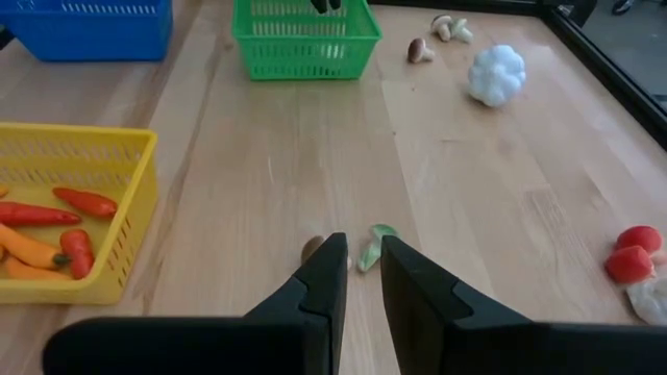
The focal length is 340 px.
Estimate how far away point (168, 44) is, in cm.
40.4
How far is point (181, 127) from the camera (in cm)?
31.7
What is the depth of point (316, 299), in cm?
6.4
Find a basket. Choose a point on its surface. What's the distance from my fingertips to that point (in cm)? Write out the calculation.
Where the fingertips would meet: at (367, 246), depth ≈ 10.9 cm
Basket: at (302, 45), depth ≈ 34.5 cm
Forward = object depth - fingertip depth = 34.5 - 10.9 = 23.6 cm
Right of the fingertips ≈ -4.3 cm
Down from the fingertips ≈ -16.7 cm
Total distance = sqrt(forward^2 + right^2 + down^2) = sqrt(23.6^2 + (-4.3)^2 + (-16.7)^2) = 29.2 cm
